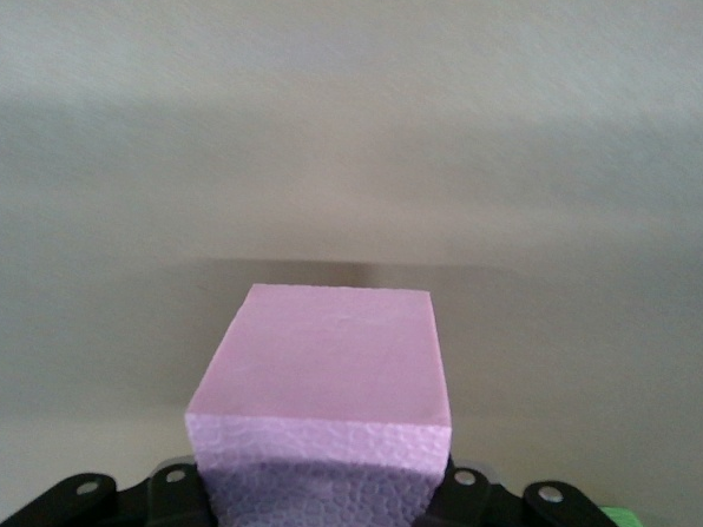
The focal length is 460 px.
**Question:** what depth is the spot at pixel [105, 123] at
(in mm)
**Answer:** 179mm.

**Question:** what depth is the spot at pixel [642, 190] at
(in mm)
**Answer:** 182mm.

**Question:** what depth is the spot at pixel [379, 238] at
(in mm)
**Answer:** 191mm.

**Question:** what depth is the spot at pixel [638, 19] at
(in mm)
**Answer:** 163mm.

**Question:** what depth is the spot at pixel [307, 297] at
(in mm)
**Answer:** 141mm.

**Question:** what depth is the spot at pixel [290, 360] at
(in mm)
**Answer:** 113mm.

